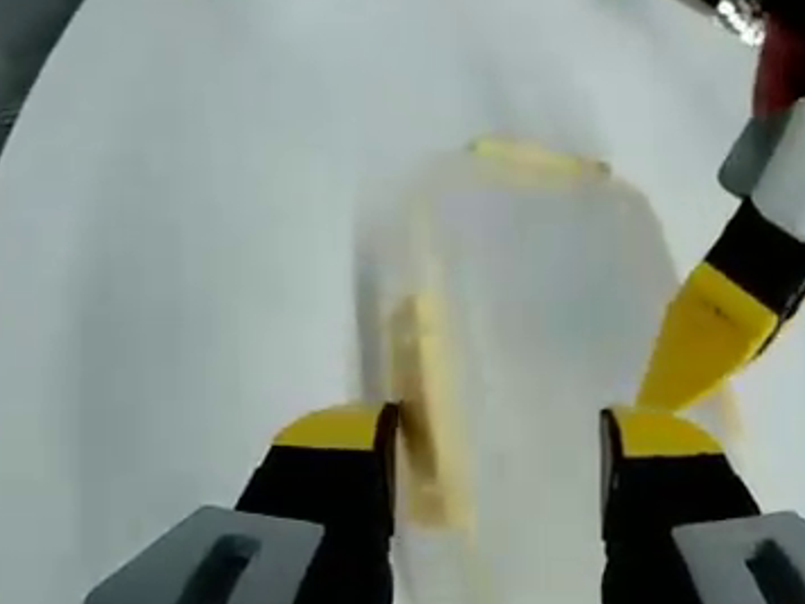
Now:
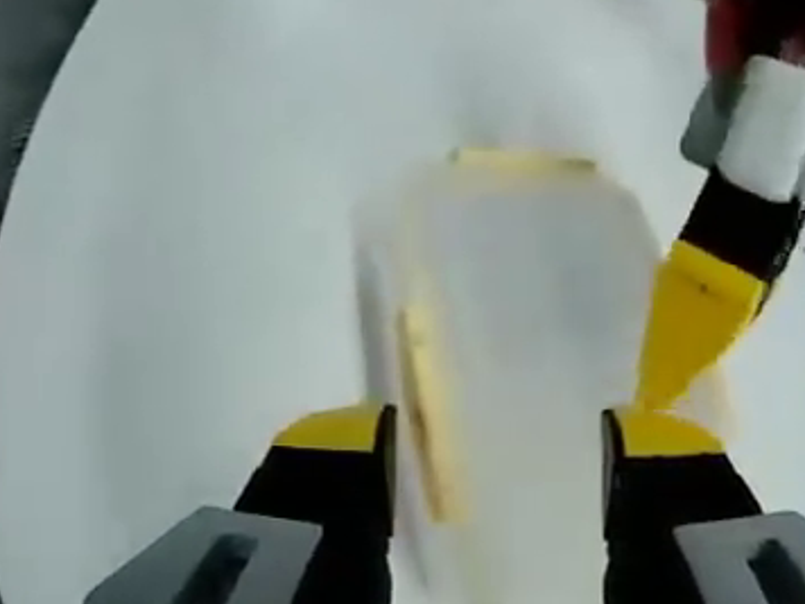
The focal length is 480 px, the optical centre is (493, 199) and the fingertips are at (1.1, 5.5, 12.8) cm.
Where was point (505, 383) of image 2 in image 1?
[508, 385]
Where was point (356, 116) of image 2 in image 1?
[363, 106]
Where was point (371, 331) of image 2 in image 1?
[369, 330]
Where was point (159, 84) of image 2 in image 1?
[160, 60]
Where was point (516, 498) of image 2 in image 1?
[516, 505]
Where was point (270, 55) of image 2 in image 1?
[276, 39]
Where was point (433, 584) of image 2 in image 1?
[426, 595]
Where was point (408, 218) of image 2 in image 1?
[417, 209]
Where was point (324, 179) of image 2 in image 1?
[328, 169]
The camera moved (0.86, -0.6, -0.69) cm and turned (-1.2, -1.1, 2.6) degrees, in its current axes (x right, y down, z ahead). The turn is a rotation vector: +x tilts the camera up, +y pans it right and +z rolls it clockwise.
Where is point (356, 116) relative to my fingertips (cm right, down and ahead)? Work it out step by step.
In image 1: (363, 106)
Lens distortion: small
Corrected for the turn = (363, 106) rotated by (1.2, 1.1, -2.6) degrees = (368, 102)
Parallax in y = 102 - 116 = -14 px
Pixels from centre = 102 - 199 = -97 px
Depth = (focal length * move down - pixels from centre * move ahead) / parallax = (480 * (-0.6) - (-97) * (-0.69)) / (-14) = (-288 - 66.93) / (-14) = -354.93 / (-14) = 25.4 cm
Right of the camera: about -7.6 cm
Down from the camera: about -4.6 cm
From the fingertips = (right, down, depth) - fingertips = (-7.6, -4.6, 25.4) - (1.1, 5.5, 12.8) = (-8.7, -10.1, 12.6) cm
Between the fingers? no
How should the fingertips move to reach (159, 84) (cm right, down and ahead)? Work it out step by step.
In image 1: (160, 60)
Lens distortion: too large to triangulate
Depth by eye: about 21.3 cm
Right of the camera: about -18.5 cm
Down from the camera: about -6.4 cm
From the fingertips = (right, down, depth) - fingertips = (-18.5, -6.4, 21.3) - (1.1, 5.5, 12.8) = (-19.6, -11.9, 8.5) cm
Between the fingers? no
